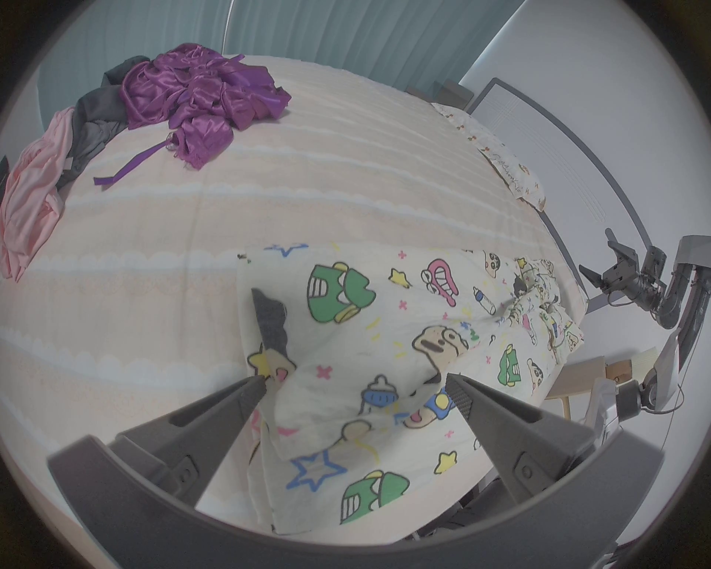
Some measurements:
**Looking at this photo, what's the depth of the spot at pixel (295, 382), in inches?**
Around 3.4 in.

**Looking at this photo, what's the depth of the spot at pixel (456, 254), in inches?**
Around 7.9 in.

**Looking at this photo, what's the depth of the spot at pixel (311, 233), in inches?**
Around 6.1 in.

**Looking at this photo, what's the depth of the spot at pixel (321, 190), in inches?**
Around 7.1 in.

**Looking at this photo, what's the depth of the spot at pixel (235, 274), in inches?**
Around 4.7 in.

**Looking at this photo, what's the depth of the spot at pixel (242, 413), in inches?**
Around 2.7 in.

